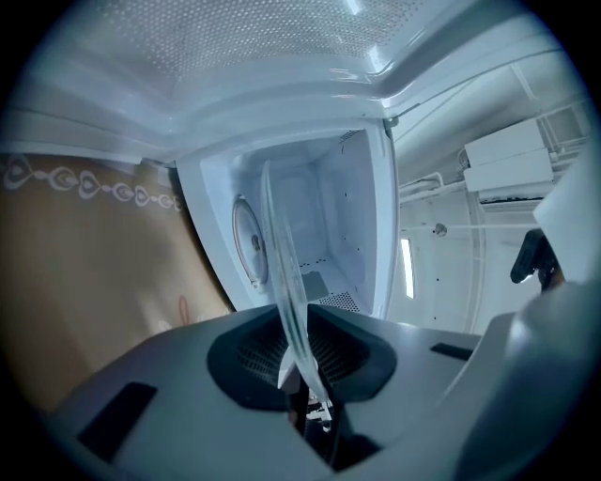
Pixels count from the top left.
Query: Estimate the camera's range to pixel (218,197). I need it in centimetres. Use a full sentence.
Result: Pixel (218,197) lies at roughly 15.0 centimetres from the camera.
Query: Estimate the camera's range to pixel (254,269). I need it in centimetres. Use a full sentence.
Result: Pixel (254,269) lies at roughly 24.6 centimetres from the camera.
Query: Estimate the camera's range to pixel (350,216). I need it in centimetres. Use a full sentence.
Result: Pixel (350,216) lies at roughly 27.3 centimetres from the camera.
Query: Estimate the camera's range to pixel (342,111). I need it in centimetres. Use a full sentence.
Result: Pixel (342,111) lies at roughly 9.4 centimetres from the camera.
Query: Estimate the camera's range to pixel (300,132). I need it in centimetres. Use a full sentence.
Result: Pixel (300,132) lies at roughly 11.9 centimetres from the camera.
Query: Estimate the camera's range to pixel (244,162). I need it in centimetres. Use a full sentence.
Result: Pixel (244,162) lies at roughly 22.0 centimetres from the camera.
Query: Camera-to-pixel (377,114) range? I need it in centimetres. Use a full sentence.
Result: The camera is separated from pixel (377,114) by 10.0 centimetres.
